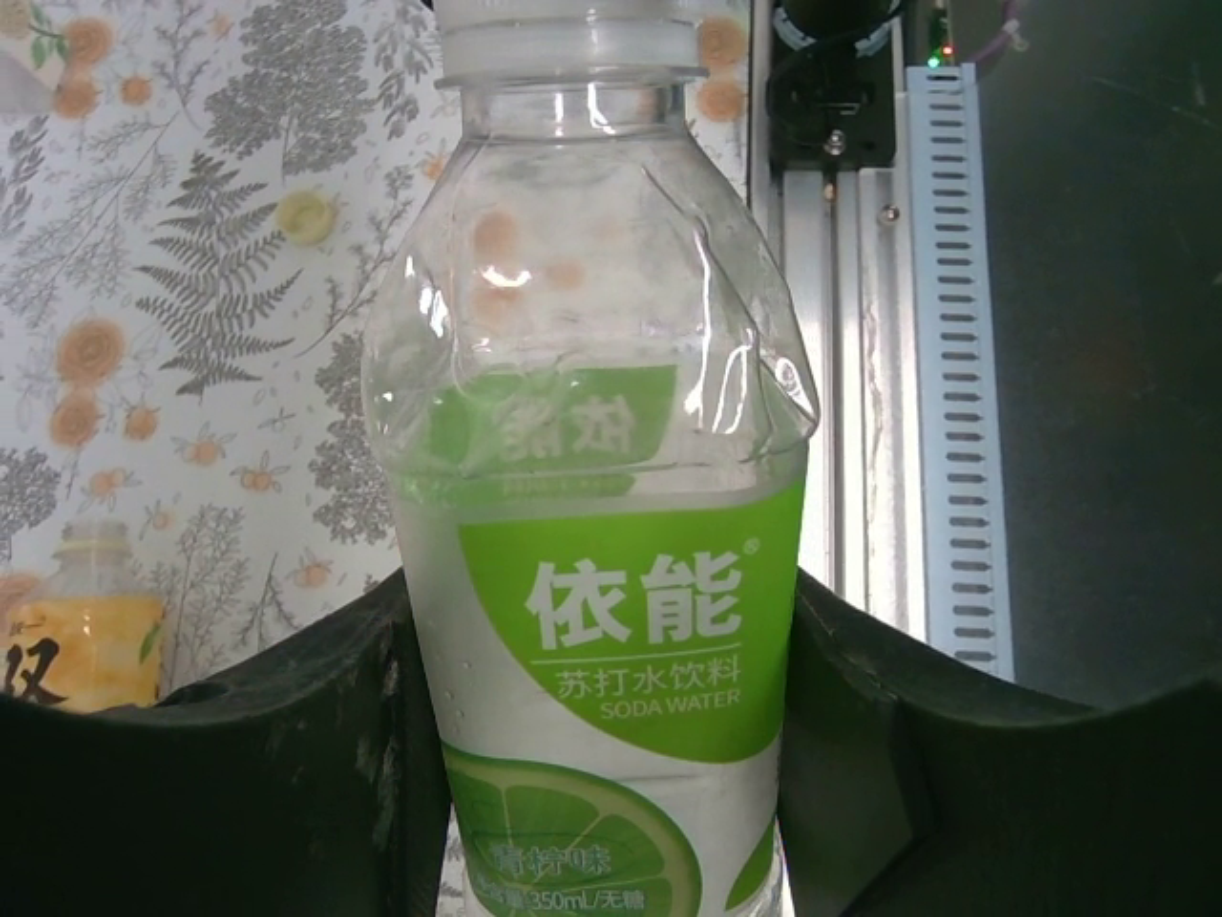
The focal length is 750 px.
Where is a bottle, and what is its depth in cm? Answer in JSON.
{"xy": [592, 392], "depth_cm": 8.3}
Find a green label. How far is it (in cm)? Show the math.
Location: (646, 619)
Endpoints: (513, 654), (790, 619)
Span in pixels = sqrt((790 - 513)^2 + (654 - 619)^2) = 279 px
Real span ≈ 3.6 cm
Depth = focal length * real span / span in pixels = 750 * 3.6 / 279 = 9.7 cm
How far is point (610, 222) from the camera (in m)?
0.086
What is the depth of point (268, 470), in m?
0.403
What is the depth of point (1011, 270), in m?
0.407
